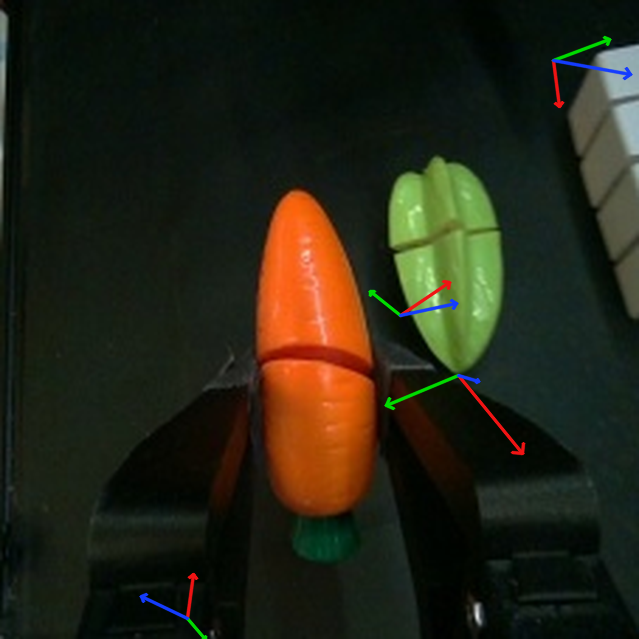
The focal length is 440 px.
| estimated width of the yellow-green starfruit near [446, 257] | 2.0 inches. |
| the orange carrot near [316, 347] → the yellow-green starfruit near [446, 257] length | 4.2 inches. |
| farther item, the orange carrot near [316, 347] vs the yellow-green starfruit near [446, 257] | The yellow-green starfruit. |
